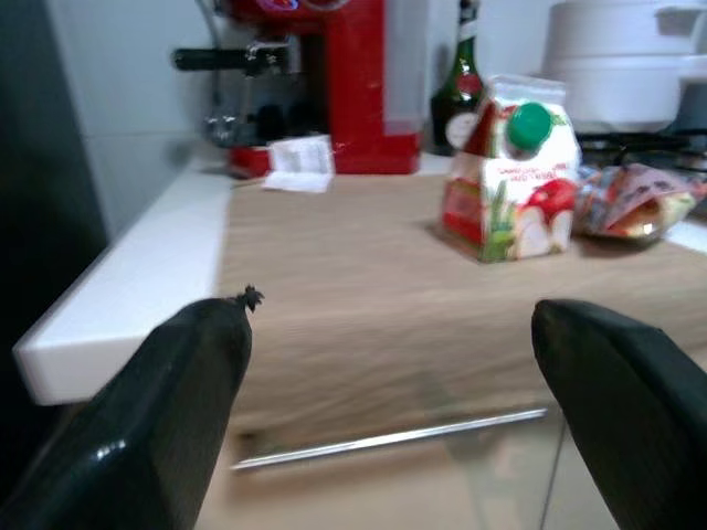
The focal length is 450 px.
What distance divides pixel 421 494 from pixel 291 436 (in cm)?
13.4

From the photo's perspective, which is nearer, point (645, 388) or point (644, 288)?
point (645, 388)

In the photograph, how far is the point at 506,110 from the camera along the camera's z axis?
0.941 ft

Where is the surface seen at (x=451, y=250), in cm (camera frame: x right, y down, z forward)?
(6.8, -1.1, 32.2)

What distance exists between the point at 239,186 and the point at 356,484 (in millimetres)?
349

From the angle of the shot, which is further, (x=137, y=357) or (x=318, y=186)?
(x=318, y=186)

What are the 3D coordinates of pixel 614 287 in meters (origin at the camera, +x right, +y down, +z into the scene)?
(0.161, 0.014, 0.279)

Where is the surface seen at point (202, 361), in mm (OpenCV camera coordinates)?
(-25, 16, 74)

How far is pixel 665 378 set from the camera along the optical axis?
0.208 ft

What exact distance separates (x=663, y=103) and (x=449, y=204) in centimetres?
45.9

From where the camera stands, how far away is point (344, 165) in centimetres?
56.0

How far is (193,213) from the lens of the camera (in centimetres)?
42.9

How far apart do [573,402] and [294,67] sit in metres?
0.582

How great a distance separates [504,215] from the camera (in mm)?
291

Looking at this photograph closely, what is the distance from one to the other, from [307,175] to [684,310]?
39.3 centimetres

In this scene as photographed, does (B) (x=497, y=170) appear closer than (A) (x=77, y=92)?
Yes

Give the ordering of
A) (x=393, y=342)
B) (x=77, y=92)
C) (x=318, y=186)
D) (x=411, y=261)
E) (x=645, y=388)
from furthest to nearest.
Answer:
(x=77, y=92)
(x=318, y=186)
(x=411, y=261)
(x=393, y=342)
(x=645, y=388)

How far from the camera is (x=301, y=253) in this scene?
0.326 metres

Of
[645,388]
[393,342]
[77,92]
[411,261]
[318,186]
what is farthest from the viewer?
[77,92]

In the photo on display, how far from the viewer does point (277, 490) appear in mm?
306

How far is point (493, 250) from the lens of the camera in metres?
0.297

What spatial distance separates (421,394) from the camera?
0.271 m

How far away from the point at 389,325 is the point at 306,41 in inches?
17.88
